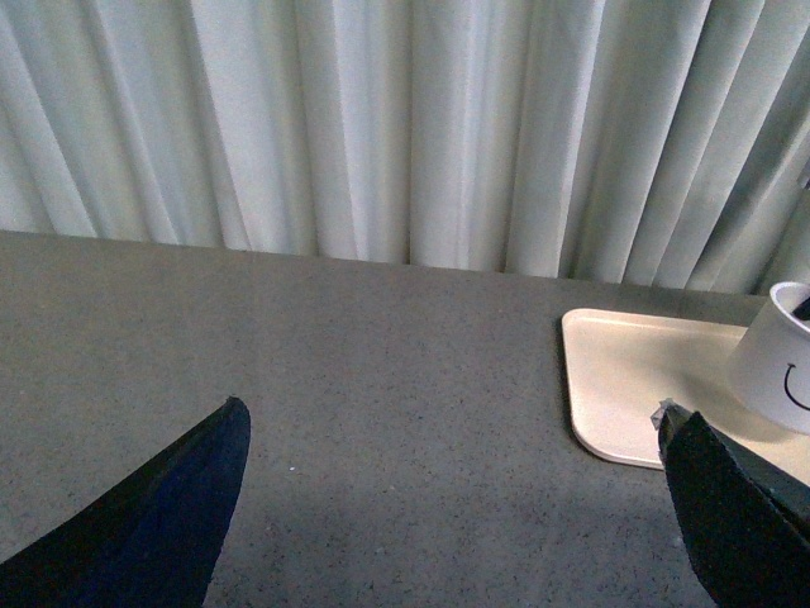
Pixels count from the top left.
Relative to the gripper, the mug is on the right.
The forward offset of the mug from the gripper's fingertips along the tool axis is 22 cm.
